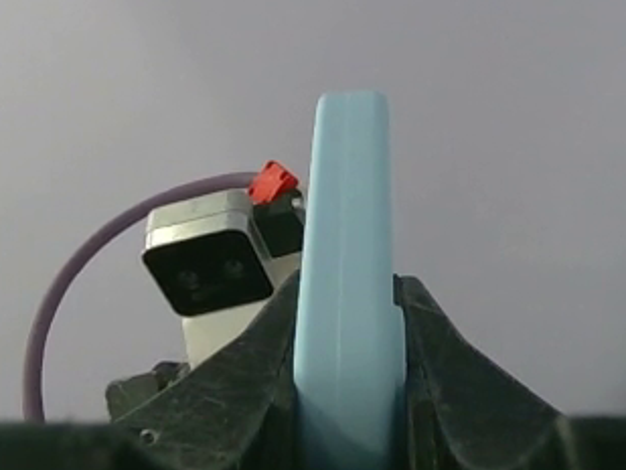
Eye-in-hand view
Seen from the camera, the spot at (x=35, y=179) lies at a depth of 0.784 meters.
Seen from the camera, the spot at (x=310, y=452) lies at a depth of 0.093 meters.
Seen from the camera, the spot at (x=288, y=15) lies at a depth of 0.768 meters.
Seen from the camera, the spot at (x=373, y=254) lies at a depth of 0.109 meters.
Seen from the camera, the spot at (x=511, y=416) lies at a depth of 0.081 meters.
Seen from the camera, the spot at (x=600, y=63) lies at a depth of 0.781 meters.
